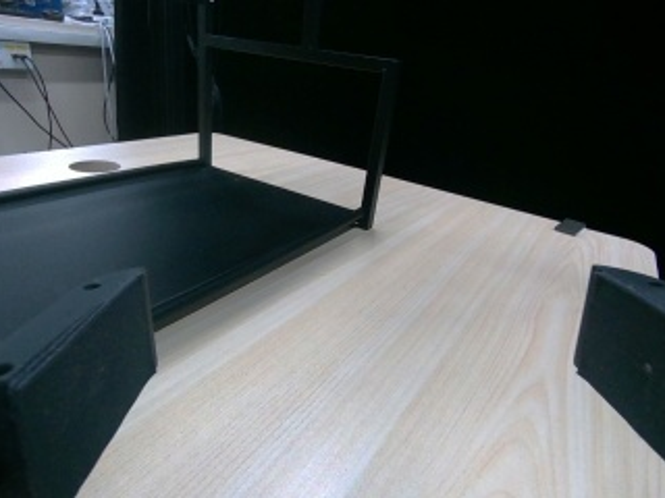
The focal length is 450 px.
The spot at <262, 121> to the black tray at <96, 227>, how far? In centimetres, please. 108.2 cm
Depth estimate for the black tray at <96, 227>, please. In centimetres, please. 30.5 cm
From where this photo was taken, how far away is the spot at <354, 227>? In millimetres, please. 378 mm
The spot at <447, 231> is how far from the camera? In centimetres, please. 39.5 cm
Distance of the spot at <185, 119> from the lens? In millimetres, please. 1340 mm
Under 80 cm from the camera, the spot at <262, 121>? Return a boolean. False
